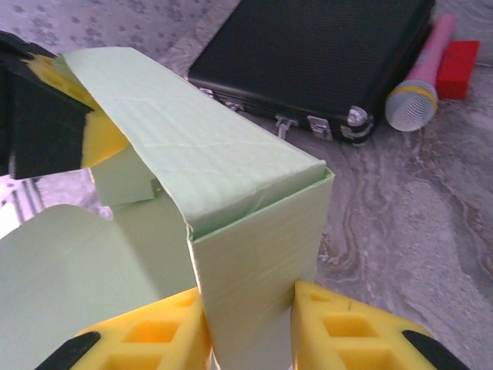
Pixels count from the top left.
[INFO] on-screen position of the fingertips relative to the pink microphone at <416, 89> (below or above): Below.
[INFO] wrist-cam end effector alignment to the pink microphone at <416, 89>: Right by 7.0 inches; up by 1.2 inches.
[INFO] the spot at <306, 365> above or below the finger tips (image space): Below.
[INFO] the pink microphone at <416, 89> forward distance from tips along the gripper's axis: 10.2 inches.
